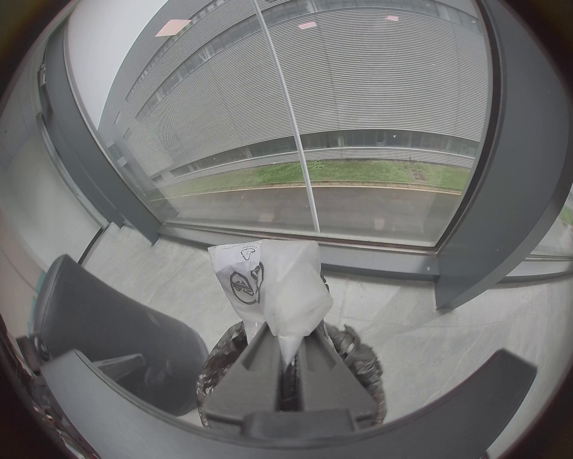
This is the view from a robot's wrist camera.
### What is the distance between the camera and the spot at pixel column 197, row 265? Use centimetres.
I'd say 61.2 cm.

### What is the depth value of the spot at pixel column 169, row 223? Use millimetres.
About 827 mm.

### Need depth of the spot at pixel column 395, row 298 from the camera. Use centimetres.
It's 34.4 cm away.

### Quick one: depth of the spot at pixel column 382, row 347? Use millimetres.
280 mm.

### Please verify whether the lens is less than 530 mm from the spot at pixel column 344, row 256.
Yep

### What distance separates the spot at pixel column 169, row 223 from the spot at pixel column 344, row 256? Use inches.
Looks like 38.9 in.

